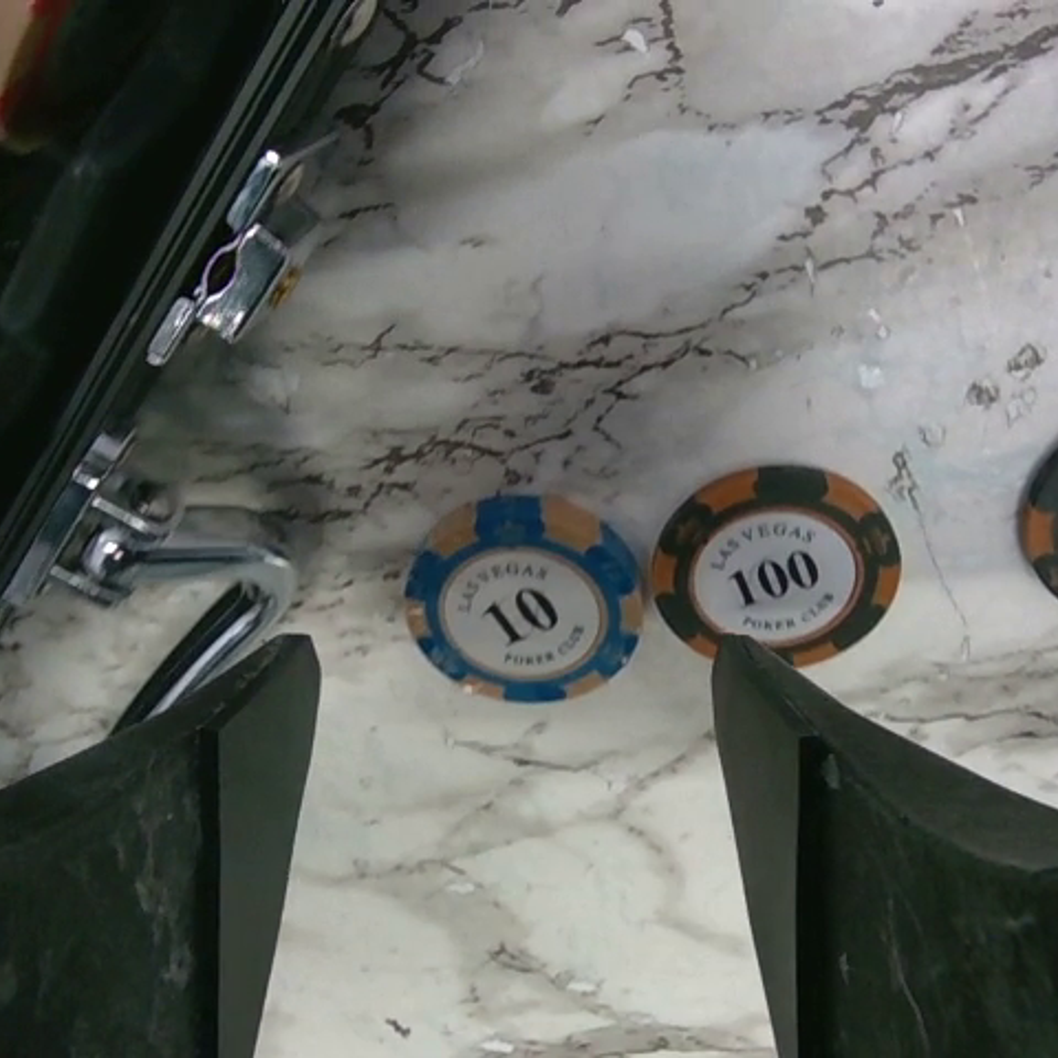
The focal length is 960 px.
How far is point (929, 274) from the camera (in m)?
0.130
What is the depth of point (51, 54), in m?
0.082
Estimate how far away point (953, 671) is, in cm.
16.8
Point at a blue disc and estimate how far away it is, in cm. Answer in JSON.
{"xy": [523, 589], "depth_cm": 16.1}
